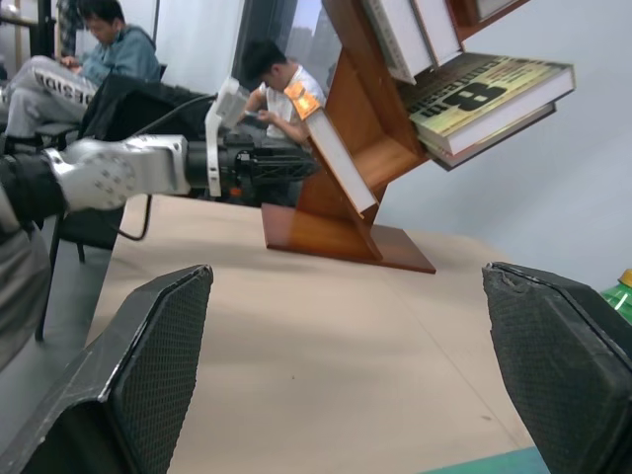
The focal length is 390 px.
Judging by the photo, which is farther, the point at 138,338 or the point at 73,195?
the point at 73,195

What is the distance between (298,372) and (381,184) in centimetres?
32.5

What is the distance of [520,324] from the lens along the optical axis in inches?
3.24

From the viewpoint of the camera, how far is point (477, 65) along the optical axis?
0.551 metres

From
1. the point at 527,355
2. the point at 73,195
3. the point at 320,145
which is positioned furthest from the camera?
the point at 320,145

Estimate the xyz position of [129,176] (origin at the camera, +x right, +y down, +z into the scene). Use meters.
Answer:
(-0.188, -0.063, 0.404)

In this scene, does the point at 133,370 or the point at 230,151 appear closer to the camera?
the point at 133,370

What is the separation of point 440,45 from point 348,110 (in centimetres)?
25.3

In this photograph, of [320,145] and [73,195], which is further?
[320,145]

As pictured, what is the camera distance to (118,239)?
1.654 ft

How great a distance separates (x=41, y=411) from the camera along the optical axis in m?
0.055

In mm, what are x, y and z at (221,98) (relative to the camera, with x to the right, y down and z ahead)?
(-97, -152, 428)

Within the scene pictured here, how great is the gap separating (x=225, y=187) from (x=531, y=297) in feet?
1.286

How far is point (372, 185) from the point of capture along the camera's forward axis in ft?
1.951

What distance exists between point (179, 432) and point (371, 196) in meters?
0.467

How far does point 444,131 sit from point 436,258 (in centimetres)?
30.2

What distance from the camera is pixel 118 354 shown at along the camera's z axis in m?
0.062

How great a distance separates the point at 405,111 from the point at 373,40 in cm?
10.7

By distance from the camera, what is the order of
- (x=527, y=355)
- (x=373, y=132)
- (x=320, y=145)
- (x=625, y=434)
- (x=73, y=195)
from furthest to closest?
(x=373, y=132)
(x=320, y=145)
(x=73, y=195)
(x=527, y=355)
(x=625, y=434)

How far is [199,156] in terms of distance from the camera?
0.431m

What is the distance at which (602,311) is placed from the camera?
0.068 metres

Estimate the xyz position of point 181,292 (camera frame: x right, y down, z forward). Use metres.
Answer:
(-0.027, 0.012, 0.082)

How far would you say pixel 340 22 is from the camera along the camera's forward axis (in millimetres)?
545
